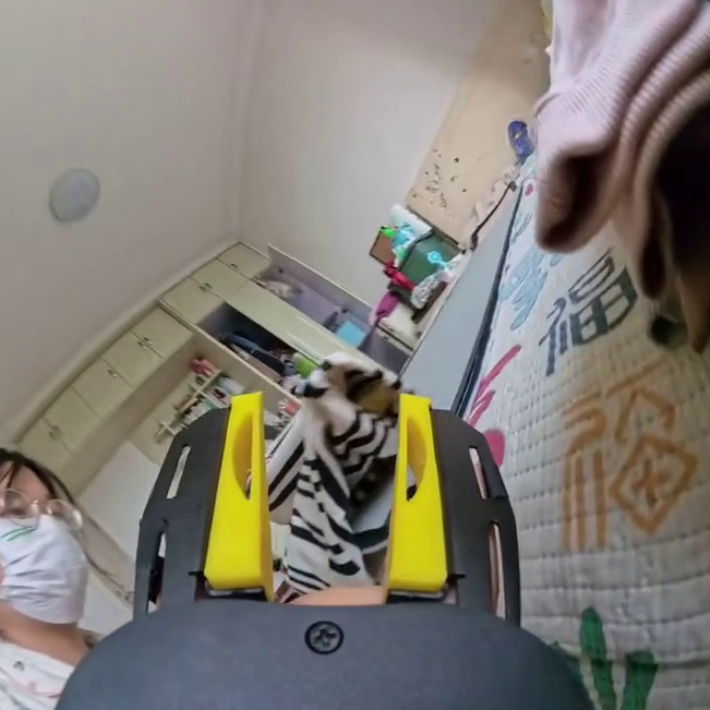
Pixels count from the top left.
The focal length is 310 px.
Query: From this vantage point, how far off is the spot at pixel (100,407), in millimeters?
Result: 3209 mm or so.
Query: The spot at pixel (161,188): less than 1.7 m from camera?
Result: no
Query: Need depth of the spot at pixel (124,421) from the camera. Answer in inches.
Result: Somewhere near 140.3 in.
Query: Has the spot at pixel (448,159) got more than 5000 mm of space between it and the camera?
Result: no
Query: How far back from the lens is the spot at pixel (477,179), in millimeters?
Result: Looks like 2817 mm.
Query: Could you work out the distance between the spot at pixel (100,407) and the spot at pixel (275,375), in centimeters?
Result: About 251.2 cm, straight-line.
